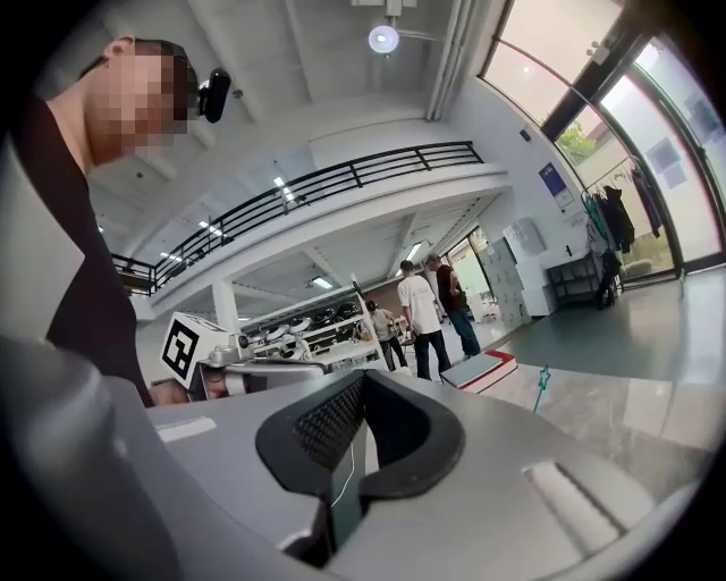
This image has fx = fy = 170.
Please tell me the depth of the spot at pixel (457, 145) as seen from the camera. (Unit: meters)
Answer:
Depth: 2.63 meters.
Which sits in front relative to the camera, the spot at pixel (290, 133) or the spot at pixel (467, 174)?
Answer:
Pretty sure it's the spot at pixel (467, 174).
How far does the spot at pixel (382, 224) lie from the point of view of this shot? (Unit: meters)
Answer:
The spot at pixel (382, 224) sits about 3.01 meters away.
